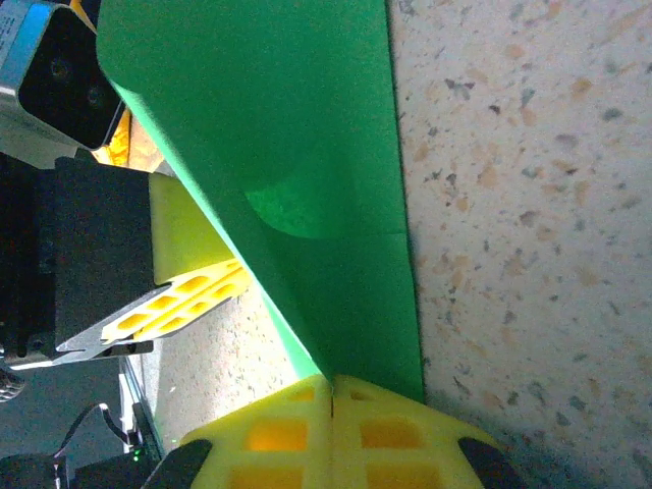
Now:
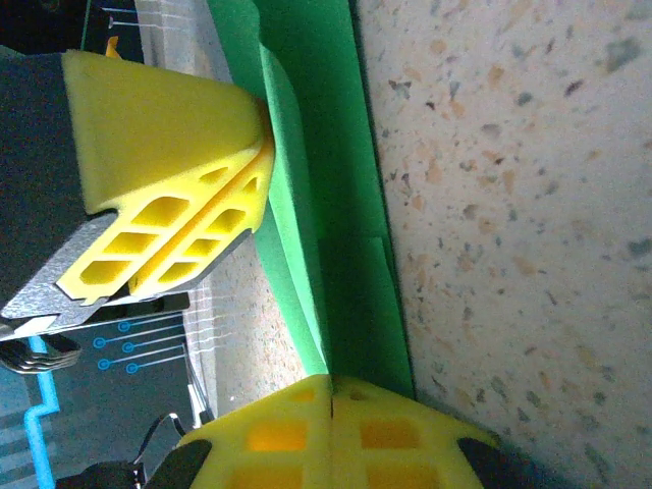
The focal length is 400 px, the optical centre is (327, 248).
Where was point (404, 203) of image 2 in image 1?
[446, 203]
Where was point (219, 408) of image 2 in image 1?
[159, 400]
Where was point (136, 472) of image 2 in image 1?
[56, 466]
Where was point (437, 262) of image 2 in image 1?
[479, 264]
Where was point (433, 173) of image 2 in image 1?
[487, 177]
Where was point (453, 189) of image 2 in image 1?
[511, 195]
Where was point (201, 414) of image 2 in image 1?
[134, 406]
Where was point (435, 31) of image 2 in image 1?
[513, 36]
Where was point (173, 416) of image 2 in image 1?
[103, 407]
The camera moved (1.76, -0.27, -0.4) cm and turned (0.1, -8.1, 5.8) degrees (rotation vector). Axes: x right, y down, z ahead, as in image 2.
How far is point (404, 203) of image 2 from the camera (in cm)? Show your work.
In image 1: (446, 203)
Lens distortion: small
Corrected for the turn = (446, 203) rotated by (-0.1, 8.1, -5.8) degrees = (505, 186)
Parallax in x = 505 - 404 = 101 px
Pixels from centre = 505 - 327 = 178 px
Depth = (focal length * move right - pixels from centre * move ahead) / parallax = (400 * 1.76 - 178 * (-0.4)) / 101 = (704 - (-71.2)) / 101 = 775.2 / 101 = 7.7 cm
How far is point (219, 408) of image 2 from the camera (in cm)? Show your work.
In image 1: (159, 400)
Lens distortion: small
Corrected for the turn = (159, 400) rotated by (-0.1, 8.1, -5.8) degrees = (237, 407)
Parallax in x = 237 - 219 = 18 px
Pixels from centre = 237 - 327 = -90 px
Depth = (focal length * move right - pixels from centre * move ahead) / parallax = (400 * 1.76 - (-90) * (-0.4)) / 18 = (704 - 36) / 18 = 668 / 18 = 37.1 cm
